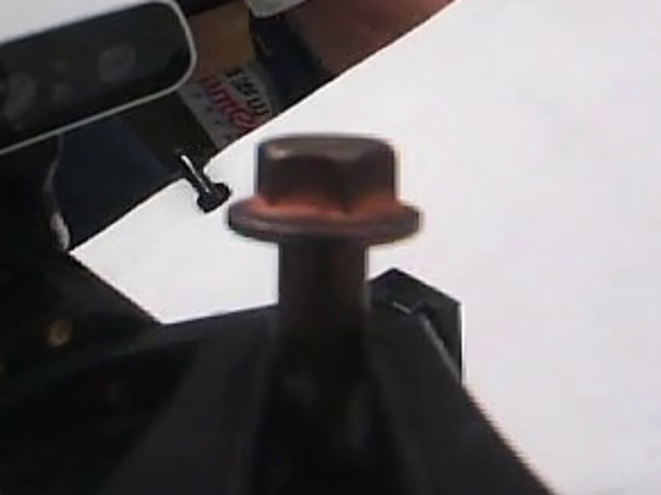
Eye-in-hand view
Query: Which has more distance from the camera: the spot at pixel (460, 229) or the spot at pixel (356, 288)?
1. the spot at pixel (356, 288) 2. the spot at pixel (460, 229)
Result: 2. the spot at pixel (460, 229)
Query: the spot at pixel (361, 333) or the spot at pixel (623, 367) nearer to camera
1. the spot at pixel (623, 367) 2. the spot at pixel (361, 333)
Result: 2. the spot at pixel (361, 333)
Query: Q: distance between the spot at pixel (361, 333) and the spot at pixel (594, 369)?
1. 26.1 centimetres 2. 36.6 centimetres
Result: 2. 36.6 centimetres
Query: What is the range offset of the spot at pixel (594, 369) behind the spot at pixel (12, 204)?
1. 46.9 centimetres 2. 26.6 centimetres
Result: 2. 26.6 centimetres
